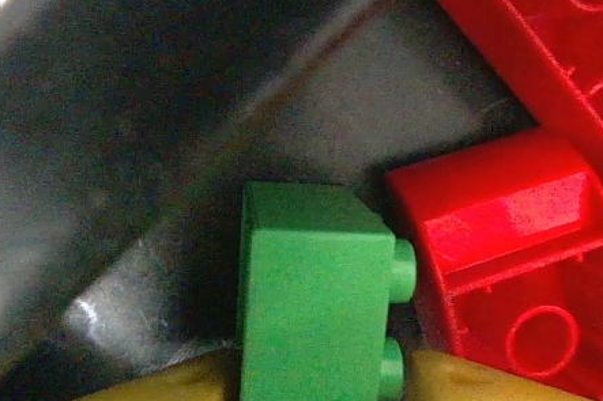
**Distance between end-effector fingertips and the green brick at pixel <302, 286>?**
33 mm

